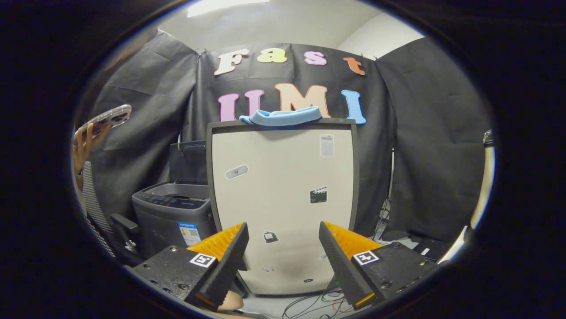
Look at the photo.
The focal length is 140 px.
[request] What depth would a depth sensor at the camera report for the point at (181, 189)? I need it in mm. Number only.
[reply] 506
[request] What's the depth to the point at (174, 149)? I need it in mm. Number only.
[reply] 581
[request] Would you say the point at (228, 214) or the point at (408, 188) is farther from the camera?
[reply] point at (408, 188)
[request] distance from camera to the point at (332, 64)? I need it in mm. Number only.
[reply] 828
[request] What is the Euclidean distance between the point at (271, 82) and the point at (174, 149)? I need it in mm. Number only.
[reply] 757
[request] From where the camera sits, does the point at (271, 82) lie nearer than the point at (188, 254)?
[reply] Nope
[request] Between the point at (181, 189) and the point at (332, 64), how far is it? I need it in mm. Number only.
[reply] 1351
